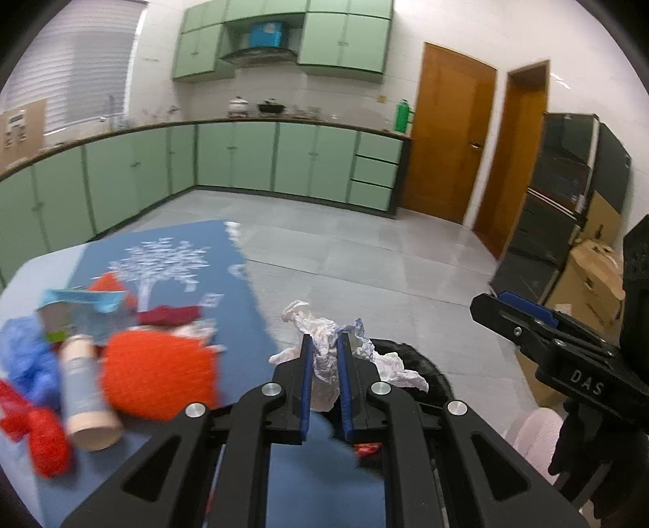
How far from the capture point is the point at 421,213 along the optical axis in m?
2.562

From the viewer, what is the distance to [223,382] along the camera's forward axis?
19.9 cm

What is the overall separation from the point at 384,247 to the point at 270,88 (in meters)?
2.163

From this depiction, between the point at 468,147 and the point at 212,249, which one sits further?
the point at 468,147

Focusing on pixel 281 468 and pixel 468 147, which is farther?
pixel 468 147

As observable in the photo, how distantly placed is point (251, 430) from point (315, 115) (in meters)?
2.381

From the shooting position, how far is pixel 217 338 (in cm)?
23.8

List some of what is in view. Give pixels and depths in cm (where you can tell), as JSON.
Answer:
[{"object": "teal carton", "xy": [80, 300]}, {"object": "black trash bin", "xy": [422, 365], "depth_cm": 49.7}, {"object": "paper cup", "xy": [84, 397]}, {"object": "blue bag", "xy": [24, 356]}, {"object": "blue table", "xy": [226, 324], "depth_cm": 25.5}, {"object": "red bag", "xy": [41, 438]}]

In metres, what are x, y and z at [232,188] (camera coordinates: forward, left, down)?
(2.302, 0.946, -0.898)

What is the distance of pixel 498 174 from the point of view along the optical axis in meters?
2.032

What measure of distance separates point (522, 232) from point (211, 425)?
1.526m

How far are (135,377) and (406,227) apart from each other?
2.168m

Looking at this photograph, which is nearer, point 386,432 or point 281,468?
point 386,432

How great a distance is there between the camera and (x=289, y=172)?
212.4 centimetres

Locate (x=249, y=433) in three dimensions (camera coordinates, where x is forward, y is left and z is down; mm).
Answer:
(55, 20, 42)

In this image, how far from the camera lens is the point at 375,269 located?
140.6 centimetres

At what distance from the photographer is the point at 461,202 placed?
244.6 centimetres

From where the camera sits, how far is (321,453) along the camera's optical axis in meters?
0.166
